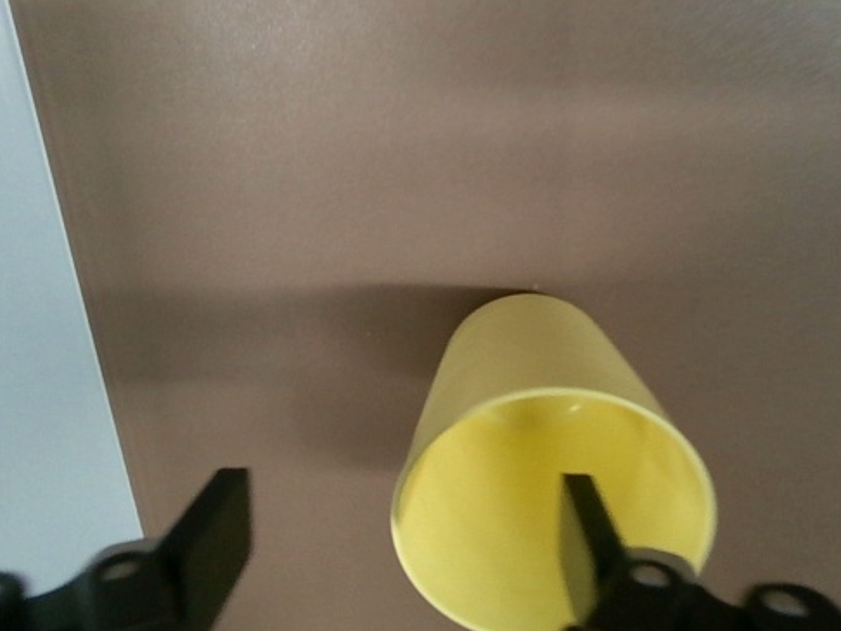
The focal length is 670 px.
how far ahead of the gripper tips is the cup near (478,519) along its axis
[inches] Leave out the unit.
1.3

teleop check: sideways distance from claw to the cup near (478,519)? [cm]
2.0 right

